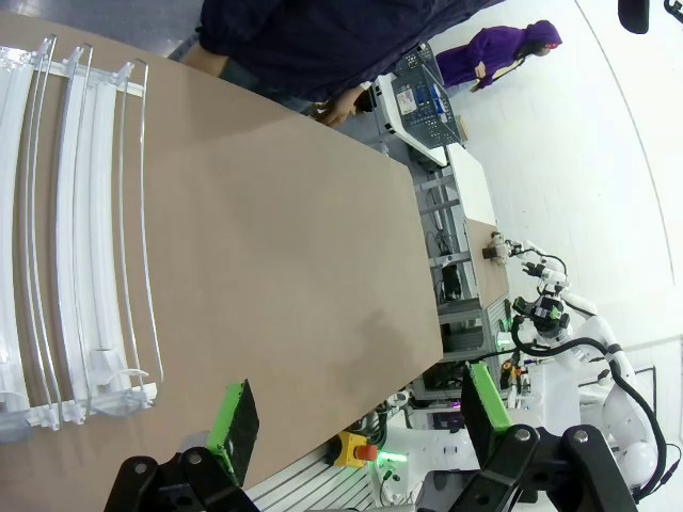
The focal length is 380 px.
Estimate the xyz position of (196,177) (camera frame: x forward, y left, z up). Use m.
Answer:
(0.476, 0.202, 0.131)

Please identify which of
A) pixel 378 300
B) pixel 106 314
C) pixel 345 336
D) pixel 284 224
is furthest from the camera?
pixel 378 300

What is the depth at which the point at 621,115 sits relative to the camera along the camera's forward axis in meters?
3.212

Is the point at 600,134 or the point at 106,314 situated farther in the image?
the point at 600,134

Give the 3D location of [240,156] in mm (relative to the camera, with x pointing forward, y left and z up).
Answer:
(553, 165, 182)

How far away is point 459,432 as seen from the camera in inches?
35.71

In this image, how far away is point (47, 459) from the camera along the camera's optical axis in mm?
249

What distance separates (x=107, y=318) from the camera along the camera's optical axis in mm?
338

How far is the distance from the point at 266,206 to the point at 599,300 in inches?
163.91

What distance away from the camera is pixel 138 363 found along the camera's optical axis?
357mm

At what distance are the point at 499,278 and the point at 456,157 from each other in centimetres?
105.6

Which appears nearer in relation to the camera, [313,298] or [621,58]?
[313,298]

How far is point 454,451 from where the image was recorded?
87.1 cm

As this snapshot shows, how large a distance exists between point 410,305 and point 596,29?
4574 millimetres

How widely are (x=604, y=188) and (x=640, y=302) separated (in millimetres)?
1296

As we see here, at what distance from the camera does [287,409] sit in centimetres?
54.4

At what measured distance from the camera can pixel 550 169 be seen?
147.24 inches

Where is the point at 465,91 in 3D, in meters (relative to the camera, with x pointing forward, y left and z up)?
(4.158, -1.412, 2.229)

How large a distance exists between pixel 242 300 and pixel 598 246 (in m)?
4.156

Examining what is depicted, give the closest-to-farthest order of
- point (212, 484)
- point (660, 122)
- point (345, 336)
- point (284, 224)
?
point (212, 484)
point (284, 224)
point (345, 336)
point (660, 122)

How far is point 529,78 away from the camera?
3.720m

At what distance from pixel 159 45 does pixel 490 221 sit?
2.795 meters

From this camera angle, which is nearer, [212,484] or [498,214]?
[212,484]
